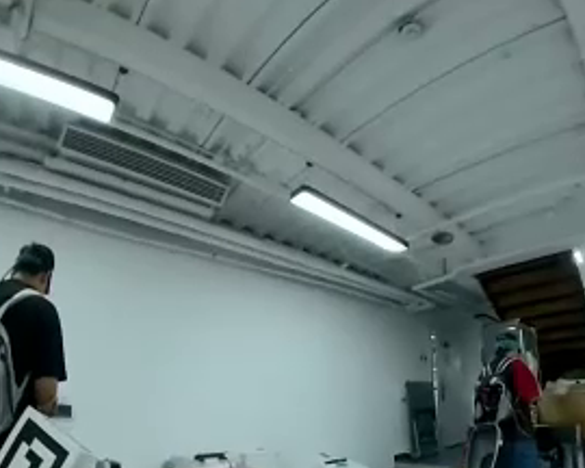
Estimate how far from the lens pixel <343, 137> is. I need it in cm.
The depth is 245.7 cm.
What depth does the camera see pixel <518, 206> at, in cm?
Estimated at 264.4 cm.
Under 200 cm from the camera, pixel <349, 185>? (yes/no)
No.
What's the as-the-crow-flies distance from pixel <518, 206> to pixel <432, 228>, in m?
They're about 0.885 m apart.
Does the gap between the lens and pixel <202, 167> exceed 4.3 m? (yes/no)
No.
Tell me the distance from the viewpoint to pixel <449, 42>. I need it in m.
About 1.622 m from the camera.
